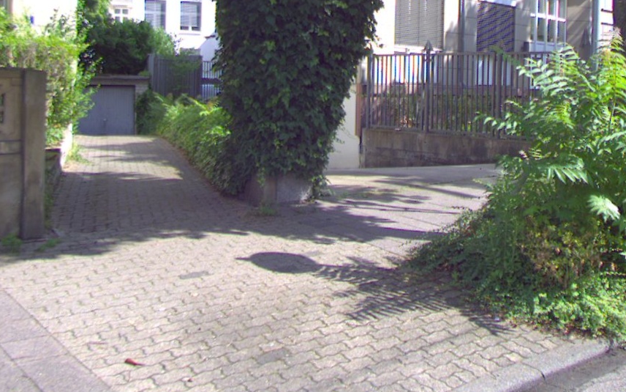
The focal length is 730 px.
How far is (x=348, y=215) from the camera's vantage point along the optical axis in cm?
776

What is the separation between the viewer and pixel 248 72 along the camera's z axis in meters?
7.54

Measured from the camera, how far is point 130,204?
314 inches

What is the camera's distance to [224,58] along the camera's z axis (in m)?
8.15

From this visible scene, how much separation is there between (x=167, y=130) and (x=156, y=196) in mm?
8605

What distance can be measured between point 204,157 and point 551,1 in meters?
20.4

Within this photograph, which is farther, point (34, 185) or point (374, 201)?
point (374, 201)

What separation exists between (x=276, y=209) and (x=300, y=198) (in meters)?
0.63

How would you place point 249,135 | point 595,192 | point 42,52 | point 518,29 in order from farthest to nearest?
point 518,29 > point 42,52 > point 249,135 > point 595,192

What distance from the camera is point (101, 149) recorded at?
13.7m

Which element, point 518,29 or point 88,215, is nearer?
point 88,215

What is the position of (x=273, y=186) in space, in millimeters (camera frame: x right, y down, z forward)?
(-438, -105, 8080)

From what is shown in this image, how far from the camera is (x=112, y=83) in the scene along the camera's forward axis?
29191 millimetres

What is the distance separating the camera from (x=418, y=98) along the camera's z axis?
54.7 feet

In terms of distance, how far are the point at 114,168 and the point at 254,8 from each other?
4.43 metres

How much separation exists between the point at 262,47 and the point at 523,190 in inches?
123

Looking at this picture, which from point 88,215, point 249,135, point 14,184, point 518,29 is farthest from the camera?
point 518,29

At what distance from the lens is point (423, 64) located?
1621cm

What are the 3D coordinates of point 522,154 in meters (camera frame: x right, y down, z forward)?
(1.83, -0.34, 6.31)

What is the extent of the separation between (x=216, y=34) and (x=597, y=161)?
14.5 ft

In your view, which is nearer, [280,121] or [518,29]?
[280,121]

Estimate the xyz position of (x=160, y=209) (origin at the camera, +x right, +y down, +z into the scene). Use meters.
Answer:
(-1.61, 0.13, 7.79)

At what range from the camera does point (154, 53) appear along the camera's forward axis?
29.6 meters
